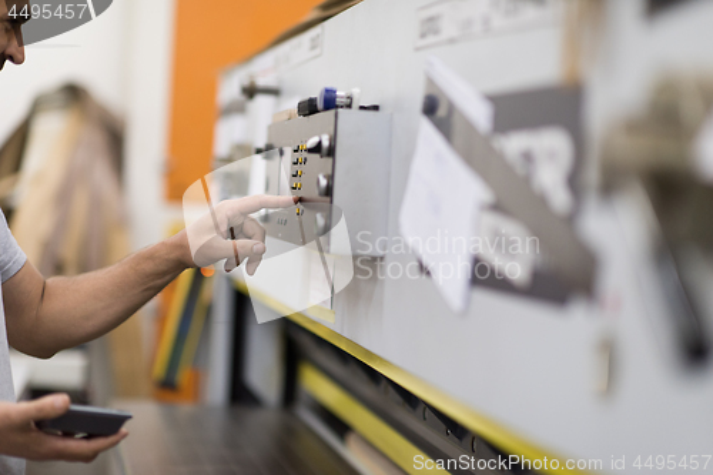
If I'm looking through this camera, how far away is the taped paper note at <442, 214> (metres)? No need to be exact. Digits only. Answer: 1.3
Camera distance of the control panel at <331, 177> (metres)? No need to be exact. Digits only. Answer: 1.4
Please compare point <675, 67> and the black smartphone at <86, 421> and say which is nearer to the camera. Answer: point <675, 67>
